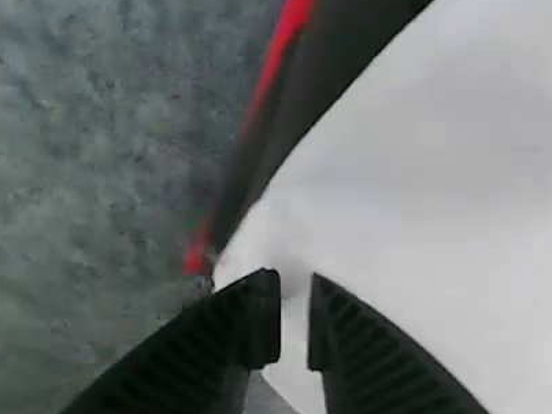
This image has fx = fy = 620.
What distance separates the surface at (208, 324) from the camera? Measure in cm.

About 11.2 centimeters from the camera.

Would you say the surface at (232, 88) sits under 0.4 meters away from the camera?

Yes

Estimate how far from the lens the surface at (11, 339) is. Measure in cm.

Its depth is about 22.8 centimeters.

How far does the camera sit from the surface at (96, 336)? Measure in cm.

About 22.7 centimeters.

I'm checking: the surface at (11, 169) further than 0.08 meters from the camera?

Yes

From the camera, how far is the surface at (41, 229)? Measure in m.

I'd estimate 0.208 meters.

